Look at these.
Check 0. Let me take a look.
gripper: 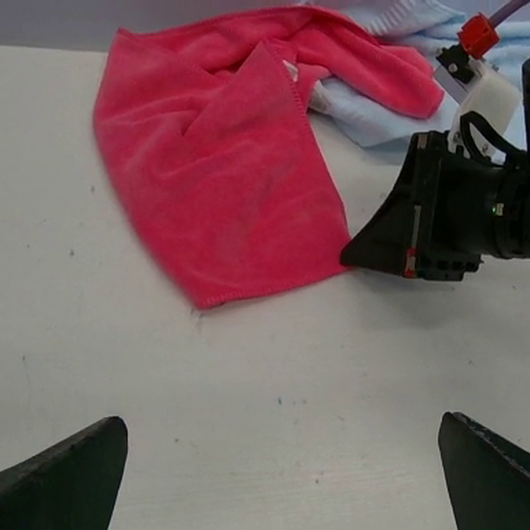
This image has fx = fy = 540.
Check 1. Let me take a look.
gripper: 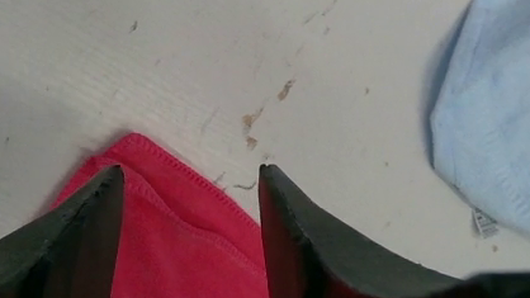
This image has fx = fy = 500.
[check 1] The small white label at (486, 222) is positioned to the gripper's right.
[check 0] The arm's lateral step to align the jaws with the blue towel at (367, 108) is 6 centimetres right.
